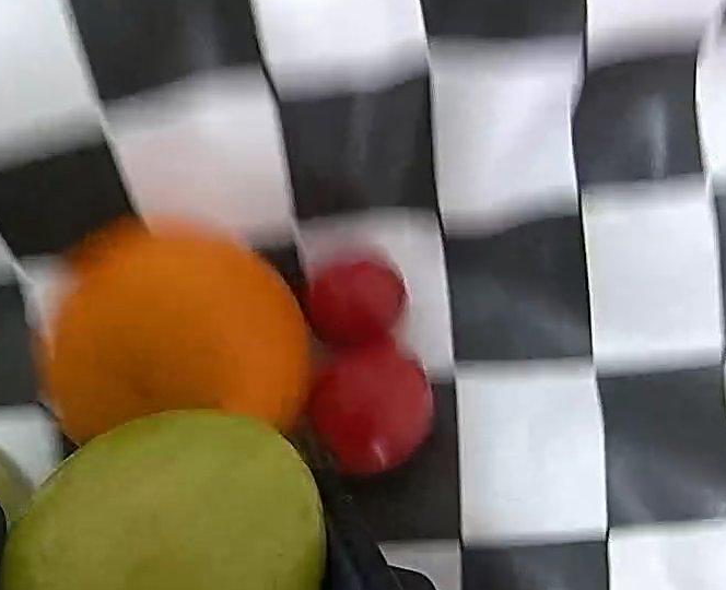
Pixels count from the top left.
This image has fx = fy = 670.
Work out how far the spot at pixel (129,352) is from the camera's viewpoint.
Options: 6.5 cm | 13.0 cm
13.0 cm
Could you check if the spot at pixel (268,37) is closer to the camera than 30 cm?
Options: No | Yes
Yes
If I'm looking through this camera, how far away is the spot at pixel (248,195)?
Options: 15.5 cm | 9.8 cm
15.5 cm
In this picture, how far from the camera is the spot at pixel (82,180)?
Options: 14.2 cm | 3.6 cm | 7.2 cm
14.2 cm
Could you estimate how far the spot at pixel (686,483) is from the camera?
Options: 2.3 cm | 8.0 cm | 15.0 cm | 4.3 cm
15.0 cm
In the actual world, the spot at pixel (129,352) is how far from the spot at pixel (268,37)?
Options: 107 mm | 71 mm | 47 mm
71 mm
